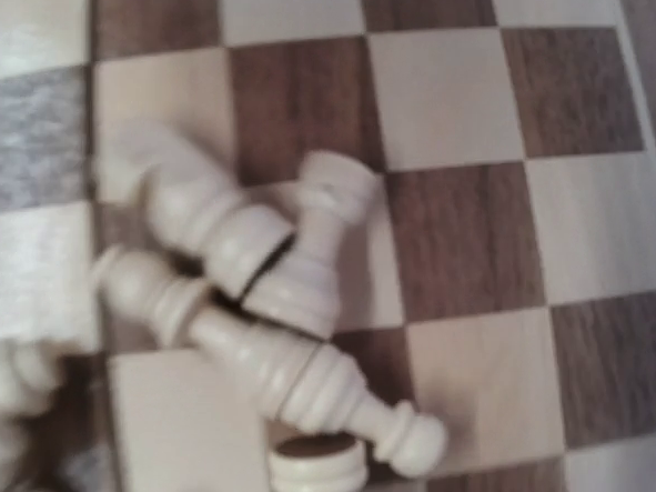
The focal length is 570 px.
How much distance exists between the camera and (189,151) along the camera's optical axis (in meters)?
0.100

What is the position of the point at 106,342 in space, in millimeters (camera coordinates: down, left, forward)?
(19, 44, 106)

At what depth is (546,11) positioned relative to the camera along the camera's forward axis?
11.9 centimetres

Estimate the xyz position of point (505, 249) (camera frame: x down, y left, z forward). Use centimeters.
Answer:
(0.1, -3.6, 11.2)

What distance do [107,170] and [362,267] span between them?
2.03 inches

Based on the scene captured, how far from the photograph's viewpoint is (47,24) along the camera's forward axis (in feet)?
0.373

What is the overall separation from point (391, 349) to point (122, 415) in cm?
5.4

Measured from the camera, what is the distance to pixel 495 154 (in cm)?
11.4

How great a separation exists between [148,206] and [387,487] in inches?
2.75

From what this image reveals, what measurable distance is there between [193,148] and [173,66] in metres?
0.025

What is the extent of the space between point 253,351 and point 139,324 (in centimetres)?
2.9

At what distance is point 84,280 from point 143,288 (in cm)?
2.0

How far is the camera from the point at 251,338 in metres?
0.093

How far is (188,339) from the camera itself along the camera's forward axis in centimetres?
9.8

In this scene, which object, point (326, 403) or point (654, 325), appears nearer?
point (326, 403)

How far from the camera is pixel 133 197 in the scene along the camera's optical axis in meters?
0.097

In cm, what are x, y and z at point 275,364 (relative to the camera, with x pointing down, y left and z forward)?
(1.9, 0.8, 9.1)

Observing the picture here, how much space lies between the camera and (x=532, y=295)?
11.1 centimetres

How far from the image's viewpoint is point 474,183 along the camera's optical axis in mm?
113

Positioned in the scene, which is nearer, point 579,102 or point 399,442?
point 399,442
